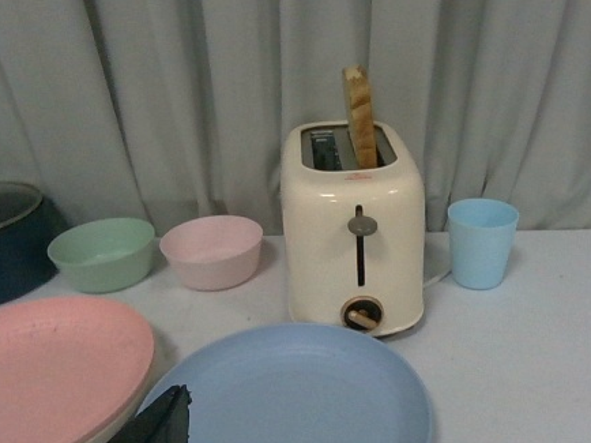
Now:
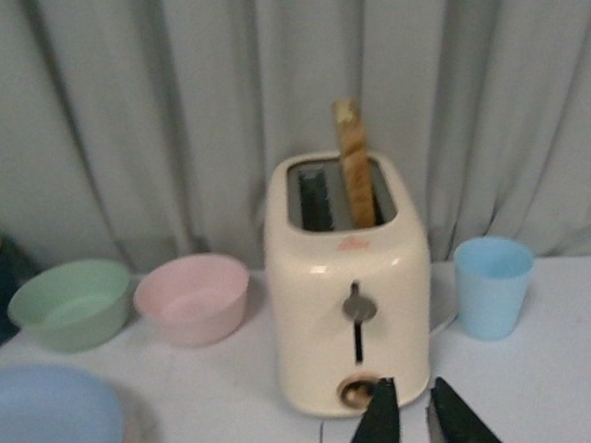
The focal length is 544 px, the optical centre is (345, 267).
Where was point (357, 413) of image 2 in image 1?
[358, 332]
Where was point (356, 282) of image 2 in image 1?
[359, 206]
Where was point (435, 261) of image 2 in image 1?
[431, 228]
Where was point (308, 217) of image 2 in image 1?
[319, 166]
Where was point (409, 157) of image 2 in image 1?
[408, 126]
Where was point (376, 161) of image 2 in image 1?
[380, 126]
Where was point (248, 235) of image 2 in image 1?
[263, 197]
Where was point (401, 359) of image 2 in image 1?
[398, 282]
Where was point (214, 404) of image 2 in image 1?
[230, 331]
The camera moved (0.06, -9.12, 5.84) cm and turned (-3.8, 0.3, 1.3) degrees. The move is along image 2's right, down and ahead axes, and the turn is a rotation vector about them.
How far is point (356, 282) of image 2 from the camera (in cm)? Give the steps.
In image 1: (359, 206)
Lens distortion: small
Without the rotation = (359, 206) rotated by (3.8, -0.3, -1.3) degrees = (354, 169)
Disparity in y = 169 − 282 = -113 px
Pixels from centre = 169 − 267 = -98 px
Depth = (focal length × move down − pixels from centre × move ahead) / disparity = (544 × (-9.12) − (-98) × 5.84) / (-113) = (-4961.28 − (-572.32)) / (-113) = -4388.96 / (-113) = 38.8 cm
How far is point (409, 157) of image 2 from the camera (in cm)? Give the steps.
In image 1: (408, 126)
Lens distortion: small
Without the rotation = (408, 126) rotated by (3.8, -0.3, -1.3) degrees = (403, 85)
Disparity in y = 85 − 157 = -72 px
Pixels from centre = 85 − 267 = -182 px
Depth = (focal length × move down − pixels from centre × move ahead) / disparity = (544 × (-9.12) − (-182) × 5.84) / (-72) = (-4961.28 − (-1062.88)) / (-72) = -3898.4 / (-72) = 54.1 cm
